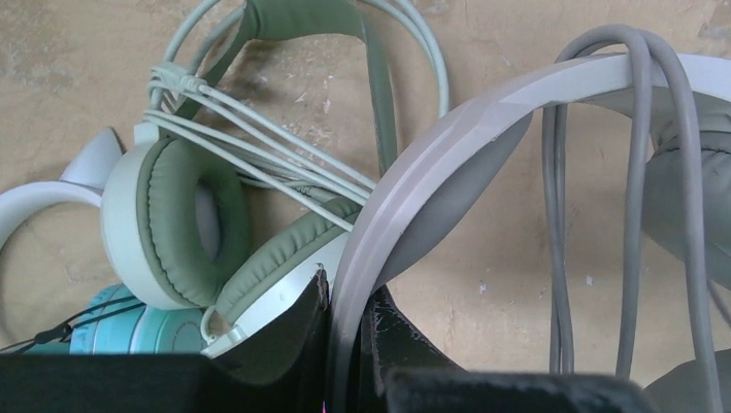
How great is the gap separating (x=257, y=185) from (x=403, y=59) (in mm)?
129

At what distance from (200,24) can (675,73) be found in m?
0.285

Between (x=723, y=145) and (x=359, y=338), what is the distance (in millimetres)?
108

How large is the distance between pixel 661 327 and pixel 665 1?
21.2cm

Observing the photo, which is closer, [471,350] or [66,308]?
[471,350]

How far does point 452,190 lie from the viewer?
0.110 meters

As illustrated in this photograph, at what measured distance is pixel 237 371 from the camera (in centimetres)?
7.1

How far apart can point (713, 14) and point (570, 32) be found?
8.7cm

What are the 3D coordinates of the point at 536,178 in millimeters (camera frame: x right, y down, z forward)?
(113, -18, 290)

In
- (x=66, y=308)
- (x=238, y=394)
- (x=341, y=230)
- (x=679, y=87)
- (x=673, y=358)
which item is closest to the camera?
(x=238, y=394)

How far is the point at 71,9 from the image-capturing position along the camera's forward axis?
1.014 ft

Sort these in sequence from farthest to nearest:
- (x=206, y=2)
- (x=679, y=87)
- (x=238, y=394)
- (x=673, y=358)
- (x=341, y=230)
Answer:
1. (x=673, y=358)
2. (x=206, y=2)
3. (x=341, y=230)
4. (x=679, y=87)
5. (x=238, y=394)

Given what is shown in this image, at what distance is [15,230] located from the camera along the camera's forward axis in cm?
33.3

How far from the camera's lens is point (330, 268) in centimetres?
21.8

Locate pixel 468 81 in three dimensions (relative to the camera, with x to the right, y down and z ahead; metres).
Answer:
(0.067, -0.081, 0.286)

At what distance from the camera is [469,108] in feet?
0.353

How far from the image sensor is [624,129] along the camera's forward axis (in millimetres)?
279

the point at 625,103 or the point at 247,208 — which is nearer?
the point at 625,103

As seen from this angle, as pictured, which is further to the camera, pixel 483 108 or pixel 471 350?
pixel 471 350

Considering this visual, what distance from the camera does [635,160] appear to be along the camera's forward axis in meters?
0.110

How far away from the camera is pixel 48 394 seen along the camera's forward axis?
0.108ft

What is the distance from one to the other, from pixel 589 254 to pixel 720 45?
15.3 centimetres

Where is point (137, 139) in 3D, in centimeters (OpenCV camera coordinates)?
(-12.7, -3.7, 24.9)
